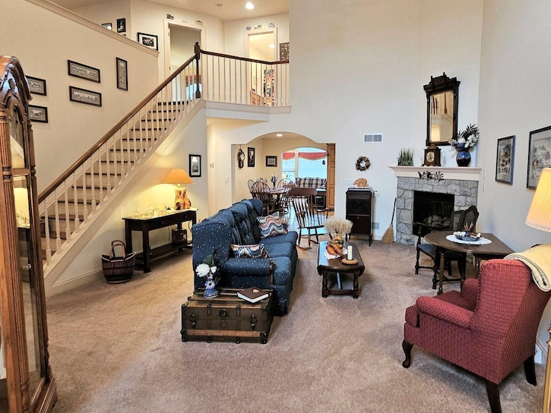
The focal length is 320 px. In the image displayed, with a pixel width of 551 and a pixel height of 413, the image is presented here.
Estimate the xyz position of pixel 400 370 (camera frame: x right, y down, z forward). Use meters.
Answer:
(0.98, 1.25, 2.38)

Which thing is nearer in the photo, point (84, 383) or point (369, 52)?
point (84, 383)

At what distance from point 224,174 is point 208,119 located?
64.6 inches

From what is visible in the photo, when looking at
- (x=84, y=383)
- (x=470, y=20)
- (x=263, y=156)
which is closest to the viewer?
(x=84, y=383)

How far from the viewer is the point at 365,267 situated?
4749 millimetres

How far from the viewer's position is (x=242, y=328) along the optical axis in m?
2.86

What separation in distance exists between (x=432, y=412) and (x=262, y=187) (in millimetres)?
7487

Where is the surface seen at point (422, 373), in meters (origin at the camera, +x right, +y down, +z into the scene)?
(1.13, 1.26, 2.31)

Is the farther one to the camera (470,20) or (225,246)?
(470,20)

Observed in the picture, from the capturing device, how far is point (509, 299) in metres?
1.71

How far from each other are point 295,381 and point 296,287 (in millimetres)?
1742

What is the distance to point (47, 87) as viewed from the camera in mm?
4859

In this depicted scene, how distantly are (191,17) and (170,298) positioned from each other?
7.52m

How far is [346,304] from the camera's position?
3.54 m

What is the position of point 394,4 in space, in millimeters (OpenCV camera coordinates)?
(2363, -3961, 5756)

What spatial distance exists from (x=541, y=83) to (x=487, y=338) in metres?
2.23

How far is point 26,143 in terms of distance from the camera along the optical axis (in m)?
2.14

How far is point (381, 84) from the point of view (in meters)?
6.07

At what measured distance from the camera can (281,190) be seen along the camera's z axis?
8536 millimetres

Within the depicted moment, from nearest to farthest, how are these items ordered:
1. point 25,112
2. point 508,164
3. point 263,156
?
point 25,112 → point 508,164 → point 263,156

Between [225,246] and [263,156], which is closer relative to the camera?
[225,246]

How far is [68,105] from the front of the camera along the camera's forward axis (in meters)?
5.19

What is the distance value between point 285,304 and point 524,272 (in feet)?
7.20
